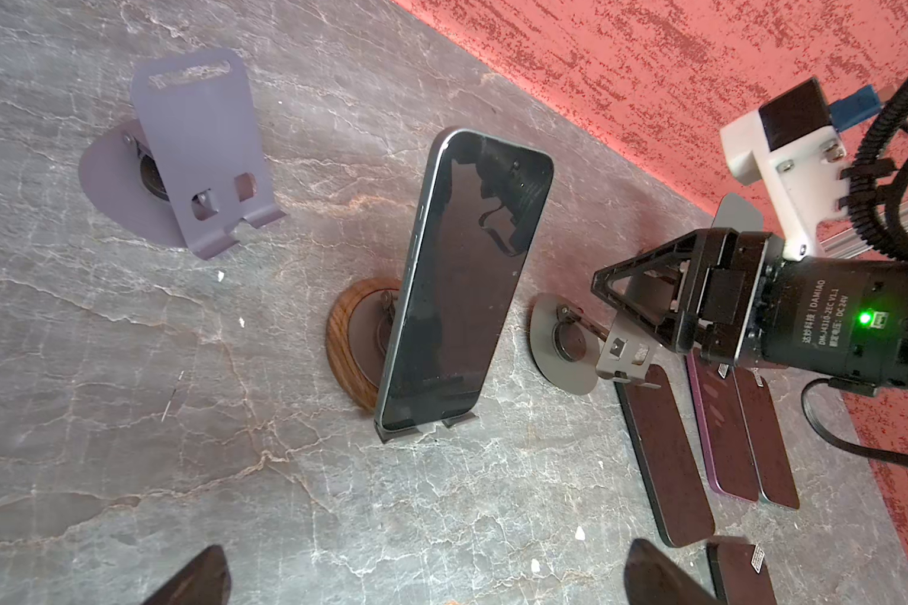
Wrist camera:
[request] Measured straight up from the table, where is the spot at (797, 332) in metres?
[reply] Measured up from the table, the spot at (797, 332) is at 0.158 m.
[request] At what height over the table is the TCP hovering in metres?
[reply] The fingertips are 0.135 m off the table.
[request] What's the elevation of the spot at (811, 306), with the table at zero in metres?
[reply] The spot at (811, 306) is 0.167 m above the table.
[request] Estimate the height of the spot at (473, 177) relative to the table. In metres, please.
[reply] The spot at (473, 177) is 0.127 m above the table.
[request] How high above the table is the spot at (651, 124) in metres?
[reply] The spot at (651, 124) is 0.039 m above the table.
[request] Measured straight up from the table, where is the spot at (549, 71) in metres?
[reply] Relative to the table, the height of the spot at (549, 71) is 0.019 m.
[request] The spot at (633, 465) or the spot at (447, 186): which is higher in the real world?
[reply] Of the spot at (633, 465) and the spot at (447, 186), the spot at (447, 186) is higher.
